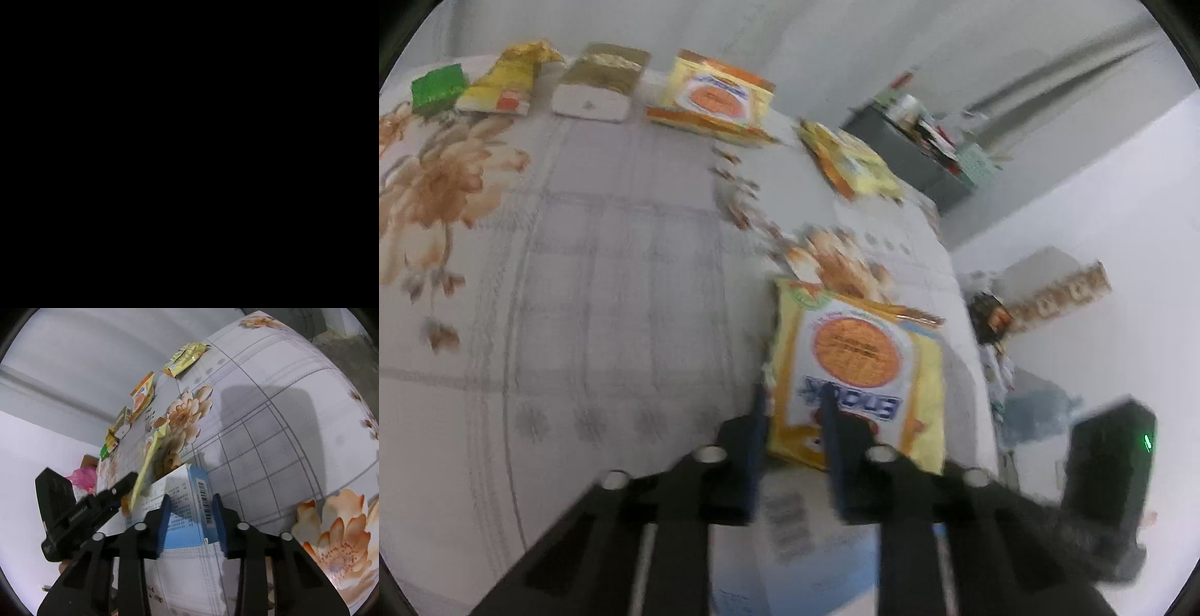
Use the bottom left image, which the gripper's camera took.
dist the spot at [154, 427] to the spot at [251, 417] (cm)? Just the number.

12.9

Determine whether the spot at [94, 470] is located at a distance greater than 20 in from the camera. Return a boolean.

True

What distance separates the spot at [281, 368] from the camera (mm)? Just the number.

77

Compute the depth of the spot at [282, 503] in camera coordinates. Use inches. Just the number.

2.6

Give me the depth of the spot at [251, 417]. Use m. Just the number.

0.090

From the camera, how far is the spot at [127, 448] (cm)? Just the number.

23.3

